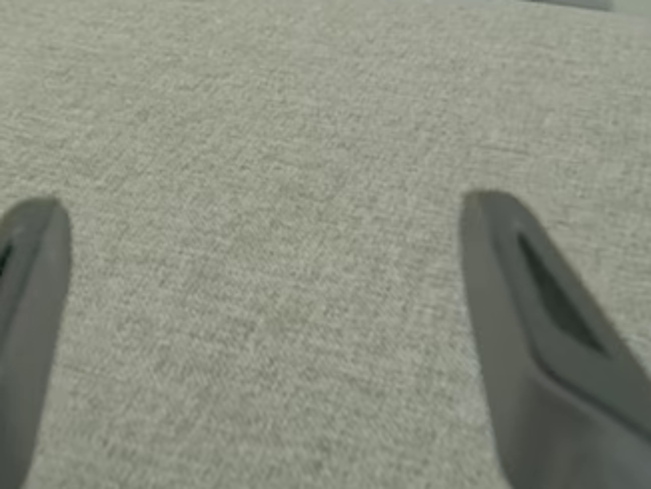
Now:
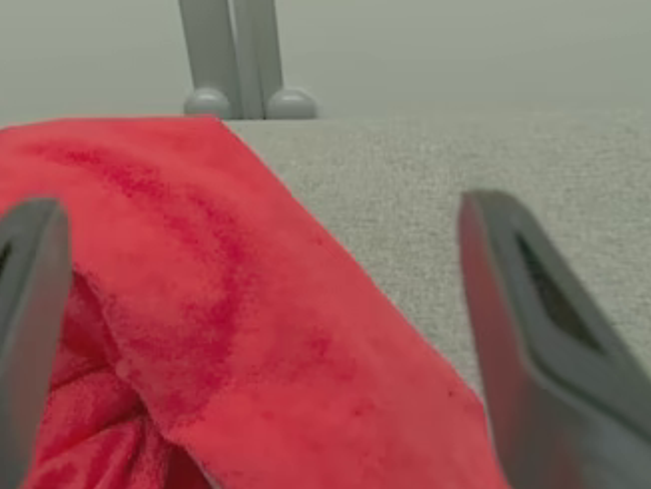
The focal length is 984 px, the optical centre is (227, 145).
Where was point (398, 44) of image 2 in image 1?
out of view
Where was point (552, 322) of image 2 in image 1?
on the gripper
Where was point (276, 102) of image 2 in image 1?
out of view
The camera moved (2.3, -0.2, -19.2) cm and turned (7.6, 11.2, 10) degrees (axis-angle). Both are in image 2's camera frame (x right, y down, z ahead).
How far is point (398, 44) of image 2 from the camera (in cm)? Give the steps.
Match in image 1: out of view, so can't triangulate
Estimated depth ≈ 74.1 cm
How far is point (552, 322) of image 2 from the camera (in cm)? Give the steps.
Match in image 1: it moves with the camera, so can't triangulate
Estimated depth ≈ 8.9 cm
